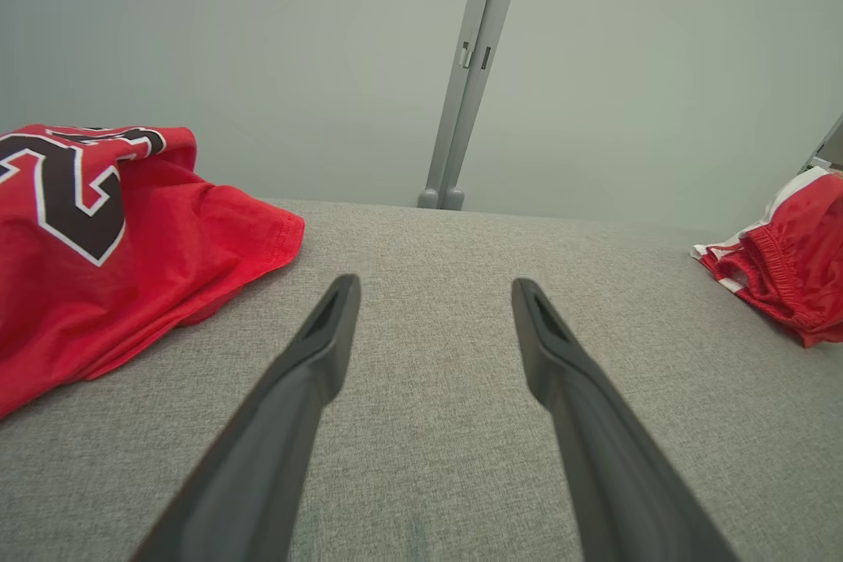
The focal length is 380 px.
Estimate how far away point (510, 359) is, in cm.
23.1
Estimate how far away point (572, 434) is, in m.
0.073
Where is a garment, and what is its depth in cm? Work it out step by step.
Pixel: (93, 248)
Opposite edges: (20, 129), (126, 360)
Apparent span = √((126 - 20)² + (360 - 129)²) = 254 px
True span ≈ 11.4 cm
Depth = focal length · true span / apparent span = 380 · 11.4 / 254 = 17.1 cm
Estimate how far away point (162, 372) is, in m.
0.177
